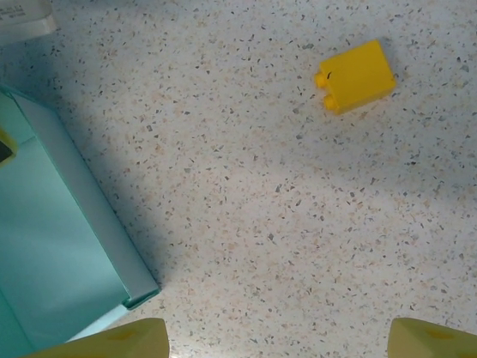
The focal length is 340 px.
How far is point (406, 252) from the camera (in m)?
0.212
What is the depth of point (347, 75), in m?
0.204
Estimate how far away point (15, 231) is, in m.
0.235
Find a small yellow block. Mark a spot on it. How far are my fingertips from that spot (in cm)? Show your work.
Where the fingertips would meet: at (277, 334), depth ≈ 9.3 cm
Small yellow block: at (354, 75), depth ≈ 20.4 cm
Forward = object depth − fingertip depth = 20.4 − 9.3 = 11.1 cm
Right of the fingertips ≈ 4.9 cm
Down from the fingertips ≈ -11.6 cm
Total distance = √(forward² + right² + down²) = √(11.1² + 4.9² + (-11.6)²) = 16.8 cm
